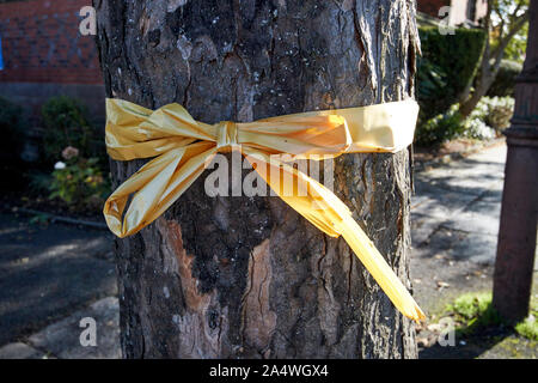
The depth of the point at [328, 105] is 1010 millimetres.
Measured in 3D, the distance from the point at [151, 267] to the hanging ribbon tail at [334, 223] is 284 millimetres.
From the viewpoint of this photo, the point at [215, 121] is 1016 millimetres away.
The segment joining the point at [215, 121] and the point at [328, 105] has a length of 159 millimetres.
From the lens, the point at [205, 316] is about 1065 millimetres away.
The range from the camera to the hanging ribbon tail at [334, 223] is 1009 millimetres.
